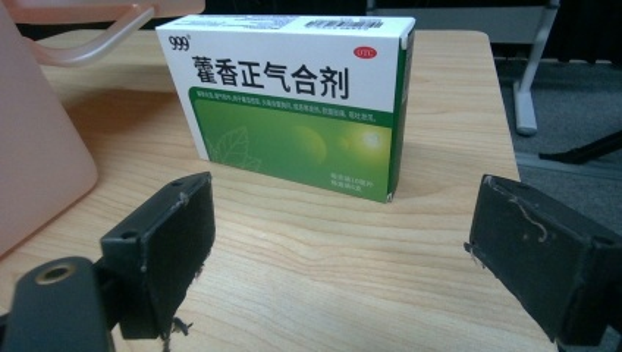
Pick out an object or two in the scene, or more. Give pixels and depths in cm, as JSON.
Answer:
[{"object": "pink box wall", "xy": [37, 154], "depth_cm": 17.8}, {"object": "carton", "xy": [294, 103], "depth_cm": 17.1}]

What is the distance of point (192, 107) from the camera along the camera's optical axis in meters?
0.207

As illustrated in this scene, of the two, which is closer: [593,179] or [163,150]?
[163,150]

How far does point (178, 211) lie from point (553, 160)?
4.716 ft

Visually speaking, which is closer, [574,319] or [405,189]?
[574,319]

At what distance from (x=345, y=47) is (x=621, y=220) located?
1.204 metres

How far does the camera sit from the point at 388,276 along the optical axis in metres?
0.147

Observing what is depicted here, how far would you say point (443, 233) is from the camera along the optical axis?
0.164m

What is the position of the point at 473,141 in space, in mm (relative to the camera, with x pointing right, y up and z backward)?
(116, 24, -227)

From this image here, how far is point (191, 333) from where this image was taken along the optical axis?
13.2cm

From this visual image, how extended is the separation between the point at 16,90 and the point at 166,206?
0.519 feet

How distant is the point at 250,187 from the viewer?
20.5cm

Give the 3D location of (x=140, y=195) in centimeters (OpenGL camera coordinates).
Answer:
(-11.1, -1.3, -20.7)

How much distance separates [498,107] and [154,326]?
287mm

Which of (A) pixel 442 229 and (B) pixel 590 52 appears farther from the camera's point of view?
(B) pixel 590 52

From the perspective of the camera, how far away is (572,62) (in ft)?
5.990

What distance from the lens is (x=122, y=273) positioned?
0.205 feet

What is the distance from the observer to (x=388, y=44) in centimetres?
13.3
